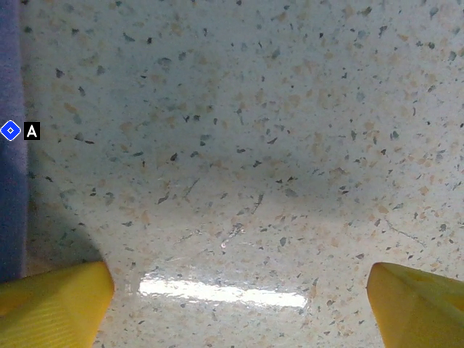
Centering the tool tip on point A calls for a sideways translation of 6.0 centimetres to the left.
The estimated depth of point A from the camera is 7.4 centimetres.
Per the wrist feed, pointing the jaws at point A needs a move up.
